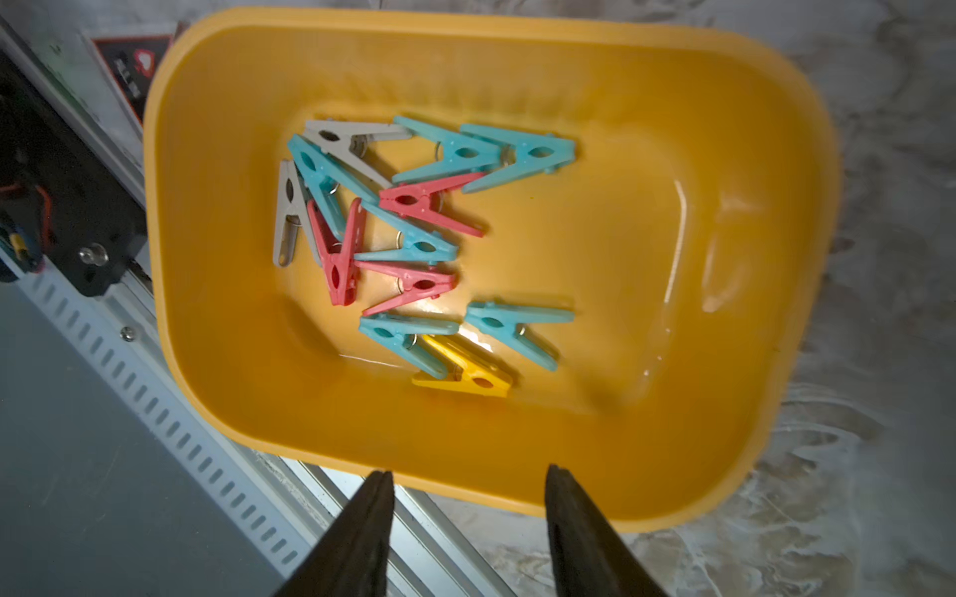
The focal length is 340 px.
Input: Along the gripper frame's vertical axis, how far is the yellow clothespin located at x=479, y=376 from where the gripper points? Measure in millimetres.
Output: down by 31 millimetres
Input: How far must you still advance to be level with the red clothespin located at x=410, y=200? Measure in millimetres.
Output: roughly 116 millimetres
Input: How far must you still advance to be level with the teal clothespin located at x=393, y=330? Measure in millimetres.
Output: roughly 96 millimetres
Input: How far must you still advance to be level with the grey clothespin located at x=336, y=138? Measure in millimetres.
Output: roughly 129 millimetres
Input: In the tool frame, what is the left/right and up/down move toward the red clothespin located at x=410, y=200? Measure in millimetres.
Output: left by 34 millimetres; up by 51 millimetres
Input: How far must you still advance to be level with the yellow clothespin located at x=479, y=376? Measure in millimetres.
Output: roughly 85 millimetres
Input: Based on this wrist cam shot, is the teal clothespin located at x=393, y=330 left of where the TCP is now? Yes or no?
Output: yes
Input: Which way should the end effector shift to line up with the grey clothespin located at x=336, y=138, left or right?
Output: left
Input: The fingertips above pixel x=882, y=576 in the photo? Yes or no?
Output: yes
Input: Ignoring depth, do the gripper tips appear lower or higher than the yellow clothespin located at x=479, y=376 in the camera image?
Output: lower
